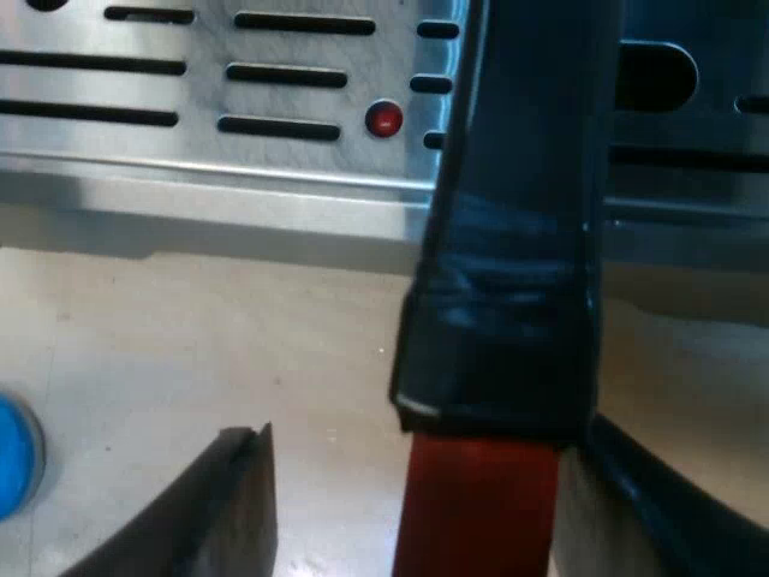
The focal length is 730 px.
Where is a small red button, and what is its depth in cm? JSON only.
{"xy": [386, 114], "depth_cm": 21.0}
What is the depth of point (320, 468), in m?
0.257
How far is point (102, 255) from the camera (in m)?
0.257
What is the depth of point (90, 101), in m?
0.222
